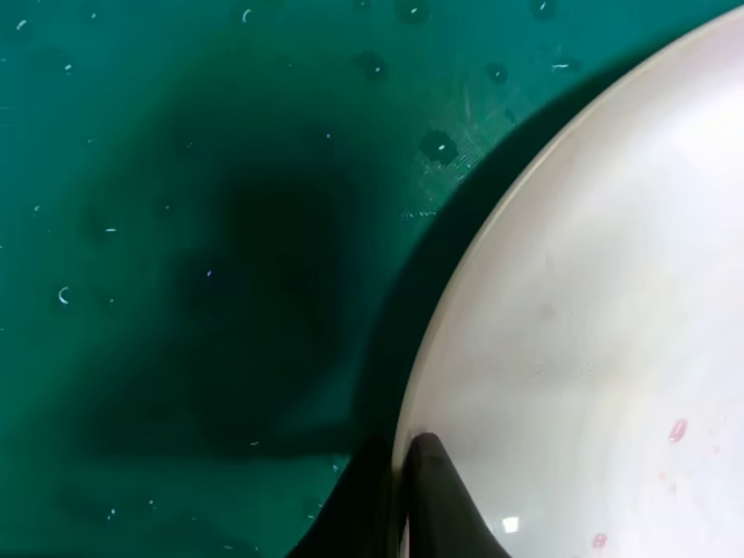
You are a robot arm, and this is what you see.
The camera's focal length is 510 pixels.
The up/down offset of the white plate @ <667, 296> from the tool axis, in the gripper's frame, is 2.5 cm up.
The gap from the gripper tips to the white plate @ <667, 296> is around 6.3 cm.
